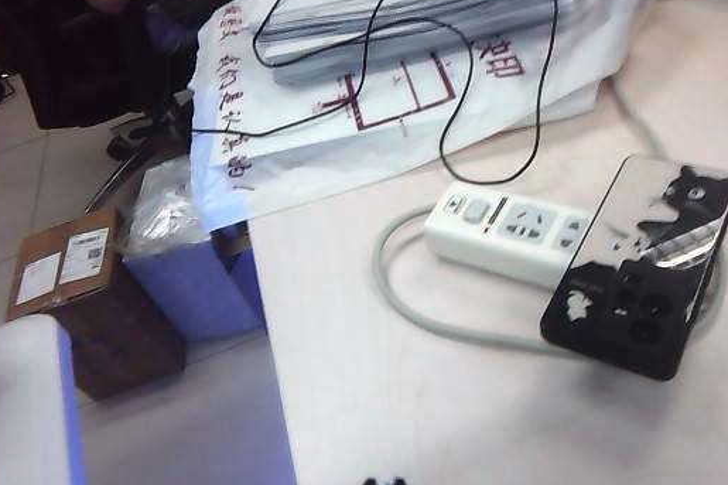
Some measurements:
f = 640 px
How must the grey button located at 478,209 translate in the camera frame (left/right, up/down, forward/back) to arrive where the power strip located at 512,235 is? Use centimetres. Right 2.3 centimeters, down 1.9 centimeters and back 2.2 centimeters.
Is the 3.4 centimeters opening of the gripper too small for the power strip? (Y/N) Y.
